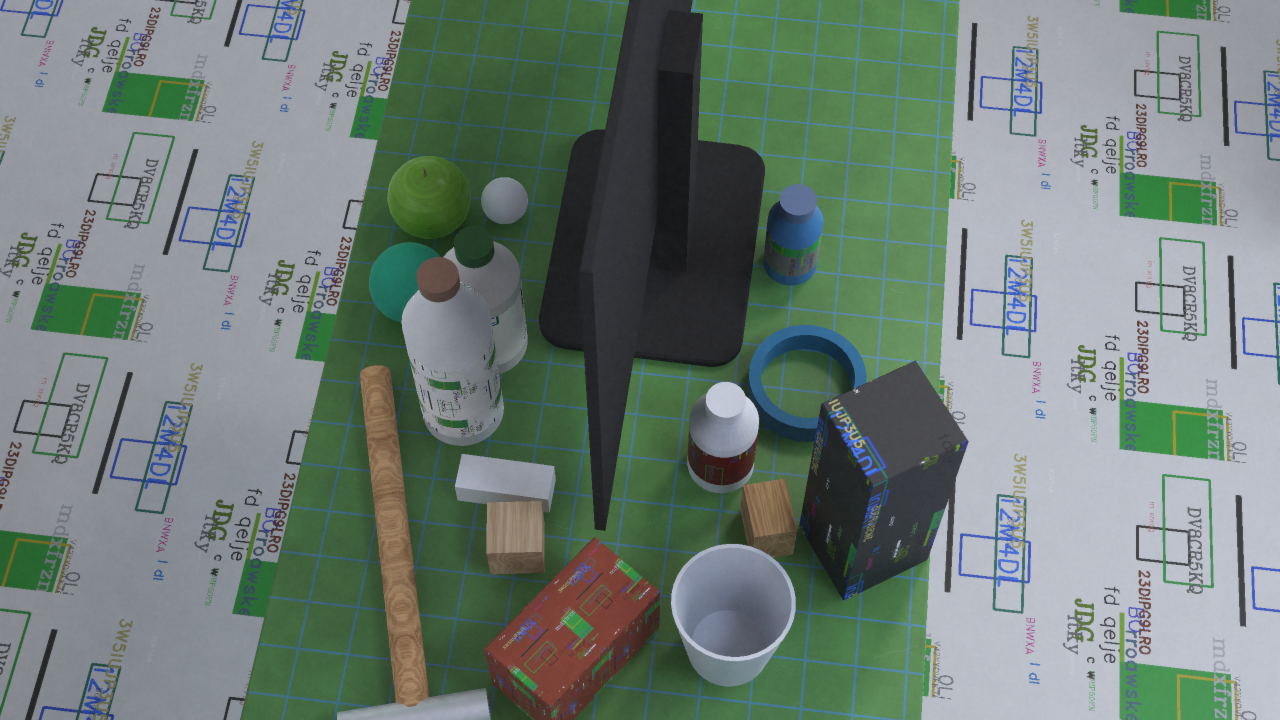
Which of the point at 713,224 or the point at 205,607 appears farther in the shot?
the point at 205,607

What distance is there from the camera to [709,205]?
1.57 metres

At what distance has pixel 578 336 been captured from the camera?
4.954 feet

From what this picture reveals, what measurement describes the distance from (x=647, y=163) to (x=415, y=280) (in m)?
0.25

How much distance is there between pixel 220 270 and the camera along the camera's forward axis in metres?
2.57

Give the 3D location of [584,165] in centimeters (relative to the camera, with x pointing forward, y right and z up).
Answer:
(159.2, -4.8, 16.9)

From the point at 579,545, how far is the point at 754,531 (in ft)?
0.47

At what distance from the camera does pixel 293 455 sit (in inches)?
95.59

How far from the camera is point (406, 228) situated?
1537mm

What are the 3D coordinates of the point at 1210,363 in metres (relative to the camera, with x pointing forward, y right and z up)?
(2.490, 0.775, -0.005)

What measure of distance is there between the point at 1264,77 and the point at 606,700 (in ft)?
5.86

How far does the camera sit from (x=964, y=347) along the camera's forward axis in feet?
8.21

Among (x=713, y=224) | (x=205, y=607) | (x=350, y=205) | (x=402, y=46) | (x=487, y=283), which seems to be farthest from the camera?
(x=350, y=205)

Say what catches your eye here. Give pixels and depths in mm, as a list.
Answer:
- bottle (452, 356): 1345 mm
- block (504, 481): 1430 mm

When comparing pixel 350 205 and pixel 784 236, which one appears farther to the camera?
pixel 350 205

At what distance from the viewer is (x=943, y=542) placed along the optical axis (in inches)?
93.12

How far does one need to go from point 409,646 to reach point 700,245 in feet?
1.40

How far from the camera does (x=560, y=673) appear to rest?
4.268ft
